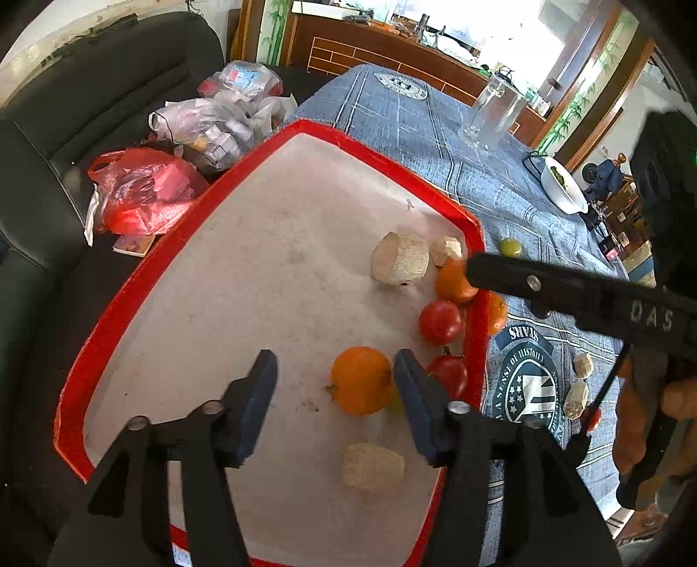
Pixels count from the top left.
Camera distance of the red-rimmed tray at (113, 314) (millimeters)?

Its depth is about 96 mm.

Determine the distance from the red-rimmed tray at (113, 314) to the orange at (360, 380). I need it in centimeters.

That's roughly 12.2 cm.

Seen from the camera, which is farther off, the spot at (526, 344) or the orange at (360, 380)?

The farther one is the spot at (526, 344).

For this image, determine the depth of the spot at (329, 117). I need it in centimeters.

It's 29.1 cm away.

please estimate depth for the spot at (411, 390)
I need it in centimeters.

Around 8.4 cm.

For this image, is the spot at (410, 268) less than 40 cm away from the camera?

Yes.

